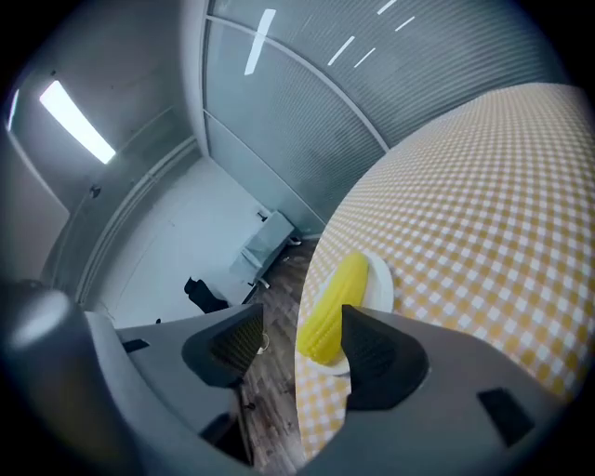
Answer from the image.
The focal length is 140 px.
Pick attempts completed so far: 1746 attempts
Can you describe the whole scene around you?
In front of my gripper, a yellow corn cob rests on a white plate on a yellow and white checkered cloth. Beyond it is an indoor room with a wood-look floor, pale walls and bright ceiling lights. A ribbed, glassy partition with light reflections stands behind the covered surface.
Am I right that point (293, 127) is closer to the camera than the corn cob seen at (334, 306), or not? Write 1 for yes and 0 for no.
0
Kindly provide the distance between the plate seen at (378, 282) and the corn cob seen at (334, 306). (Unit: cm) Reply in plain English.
The direct distance between the plate seen at (378, 282) and the corn cob seen at (334, 306) works out to 6.7 cm.
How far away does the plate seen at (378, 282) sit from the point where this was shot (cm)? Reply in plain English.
Measured from the camera, the plate seen at (378, 282) is 16.8 cm away.
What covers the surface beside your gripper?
A yellow and white checkered cloth
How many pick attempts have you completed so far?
1746 attempts
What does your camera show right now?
My gripper is open near a yellow corn cob on a white plate, at the edge of a surface covered in checkered cloth.
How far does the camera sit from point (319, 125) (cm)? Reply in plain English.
The distance between the camera and point (319, 125) comes out to 80.2 cm.
